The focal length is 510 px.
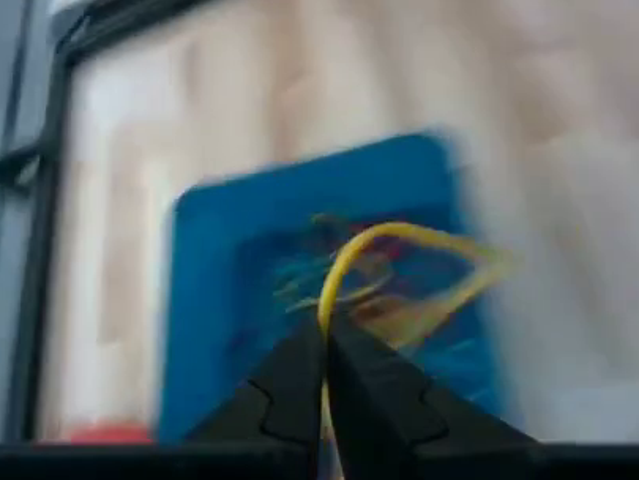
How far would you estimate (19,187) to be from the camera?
0.518 m

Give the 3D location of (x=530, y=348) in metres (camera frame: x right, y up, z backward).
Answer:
(0.120, -0.062, -0.302)

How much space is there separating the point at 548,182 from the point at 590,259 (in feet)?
0.187

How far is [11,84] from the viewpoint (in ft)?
6.813

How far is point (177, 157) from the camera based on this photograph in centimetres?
45.9

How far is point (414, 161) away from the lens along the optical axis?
1.189 feet

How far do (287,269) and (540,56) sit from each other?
0.236m

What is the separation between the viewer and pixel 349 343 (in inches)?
3.55

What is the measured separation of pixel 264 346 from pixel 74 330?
0.179m

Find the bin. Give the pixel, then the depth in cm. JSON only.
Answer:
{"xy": [226, 275], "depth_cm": 38.7}

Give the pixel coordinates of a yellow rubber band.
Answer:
(401, 259)

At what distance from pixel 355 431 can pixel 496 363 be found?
246mm

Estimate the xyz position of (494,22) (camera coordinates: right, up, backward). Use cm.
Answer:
(13.3, 16.6, -40.3)

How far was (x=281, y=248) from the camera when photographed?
379 mm

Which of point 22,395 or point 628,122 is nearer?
point 628,122

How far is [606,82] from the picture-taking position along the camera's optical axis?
0.354 m

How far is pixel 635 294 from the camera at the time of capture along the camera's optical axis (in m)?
0.297

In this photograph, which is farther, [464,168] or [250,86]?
[250,86]

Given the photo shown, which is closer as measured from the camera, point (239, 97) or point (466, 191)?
point (466, 191)
